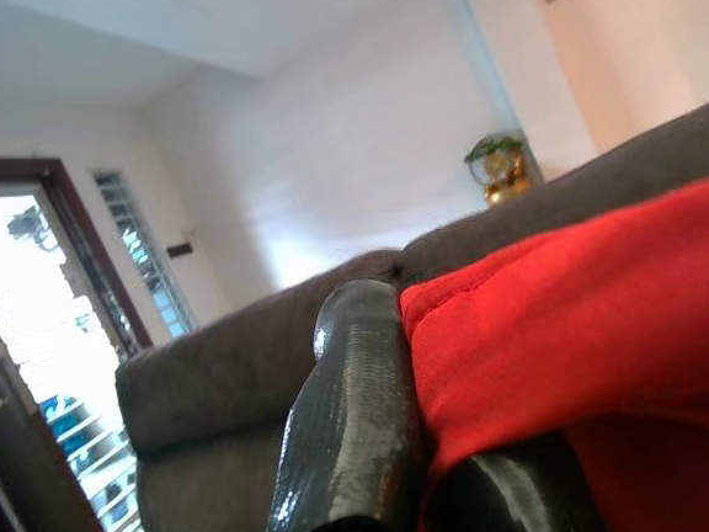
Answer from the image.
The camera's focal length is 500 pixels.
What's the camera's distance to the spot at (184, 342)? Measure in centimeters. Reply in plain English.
The spot at (184, 342) appears at a camera distance of 97 cm.

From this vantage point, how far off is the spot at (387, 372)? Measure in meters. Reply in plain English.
From the lens, the spot at (387, 372) is about 0.06 m away.

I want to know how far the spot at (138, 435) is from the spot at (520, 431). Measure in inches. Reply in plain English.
The real-world distance between the spot at (138, 435) and the spot at (520, 431) is approximately 43 in.

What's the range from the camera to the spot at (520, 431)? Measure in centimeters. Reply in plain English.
Measured from the camera, the spot at (520, 431) is 5 cm away.

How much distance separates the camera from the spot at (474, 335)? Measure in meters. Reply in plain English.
From where the picture was taken, the spot at (474, 335) is about 0.06 m away.

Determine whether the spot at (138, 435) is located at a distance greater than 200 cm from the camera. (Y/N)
N

